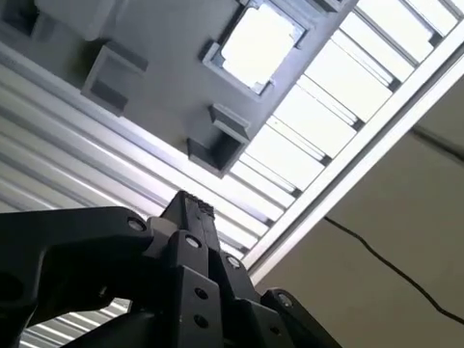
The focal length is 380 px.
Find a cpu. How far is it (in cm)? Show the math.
Position in the image: (259, 41)
Endpoints: (234, 28), (281, 62)
Apparent size = √((281 − 234)² + (62 − 28)²) = 58 px
Physical size ≈ 4.3 cm
Distance = focal length × physical size / apparent size = 380 × 4.3 / 58 = 28.2 cm
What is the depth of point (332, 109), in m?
0.32
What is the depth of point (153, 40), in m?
0.29
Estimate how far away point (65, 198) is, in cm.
36.6
